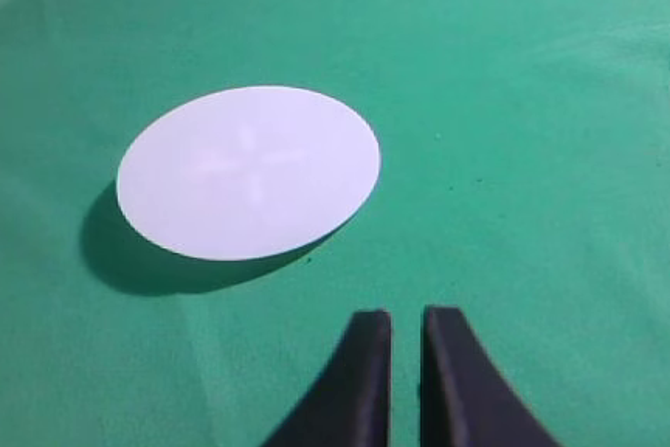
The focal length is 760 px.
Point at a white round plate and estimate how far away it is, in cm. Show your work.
Location: (248, 173)
Endpoints: (118, 173), (377, 173)
Size in the image = 377 − 118 = 259 px
True size ≈ 12.0 cm
Distance = focal length × true size ÷ size in the image = 760 × 12.0 ÷ 259 = 35.2 cm
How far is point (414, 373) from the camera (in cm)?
26.4
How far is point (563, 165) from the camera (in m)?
0.33
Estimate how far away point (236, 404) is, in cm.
26.5
